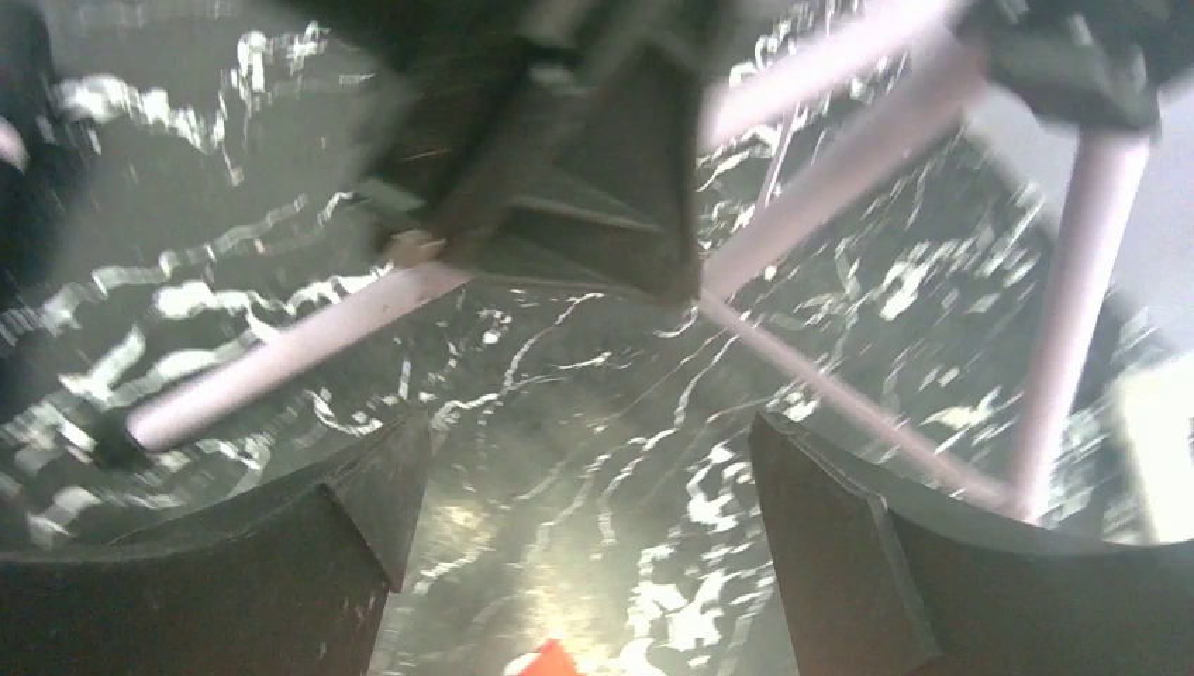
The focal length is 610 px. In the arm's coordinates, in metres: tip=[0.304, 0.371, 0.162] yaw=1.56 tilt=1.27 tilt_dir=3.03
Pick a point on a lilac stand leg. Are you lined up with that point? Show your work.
Lilac stand leg: at (1113, 154)
Spot straight below the gripper: (492, 498)
Error right in the picture ≈ 0.098 m
Error up in the picture ≈ 0.051 m
Picture right, in the arm's axes = (cos(yaw), sin(yaw)) = (cos(1.56), sin(1.56)) = (0.011, 1.000)
Picture up, in the arm's axes = (-sin(yaw), cos(yaw)) = (-1.000, 0.011)
Move = error right × picture right + error up × picture up = 0.098 × (0.011, 1.000) + 0.051 × (-1.000, 0.011) = (-0.050, 0.099) m
New position = tip + move = (0.304, 0.371) + (-0.050, 0.099) = (0.254, 0.470) m
Length of the move = √((-0.050)² + 0.099²) = 0.111 m
Lined up (within 0.02 m)? 0.111 ≥ 0.02, so no
